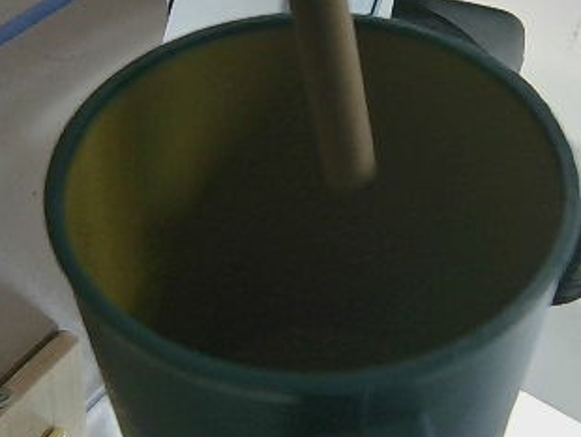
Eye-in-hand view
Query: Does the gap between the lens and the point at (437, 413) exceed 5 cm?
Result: Yes
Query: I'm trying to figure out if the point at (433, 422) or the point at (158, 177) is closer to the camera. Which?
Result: point at (433, 422)
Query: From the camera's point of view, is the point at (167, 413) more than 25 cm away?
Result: No
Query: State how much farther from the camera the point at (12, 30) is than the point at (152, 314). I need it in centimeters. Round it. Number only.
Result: 27
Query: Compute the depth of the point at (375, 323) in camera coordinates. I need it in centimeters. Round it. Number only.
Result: 19
